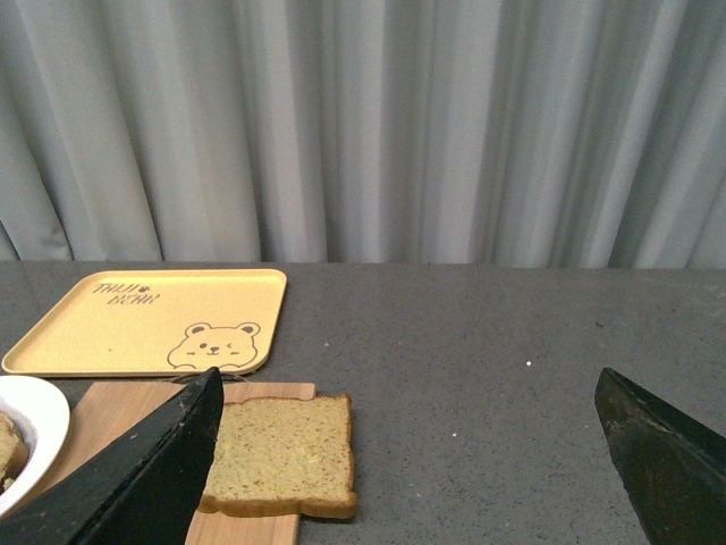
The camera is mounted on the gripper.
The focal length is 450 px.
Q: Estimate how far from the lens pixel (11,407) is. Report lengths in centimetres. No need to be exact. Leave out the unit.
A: 42
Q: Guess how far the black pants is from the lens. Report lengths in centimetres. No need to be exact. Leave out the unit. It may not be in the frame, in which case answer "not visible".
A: not visible
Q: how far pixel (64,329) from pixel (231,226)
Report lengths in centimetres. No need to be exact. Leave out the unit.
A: 27
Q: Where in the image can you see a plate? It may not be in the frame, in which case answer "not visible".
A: (47,422)
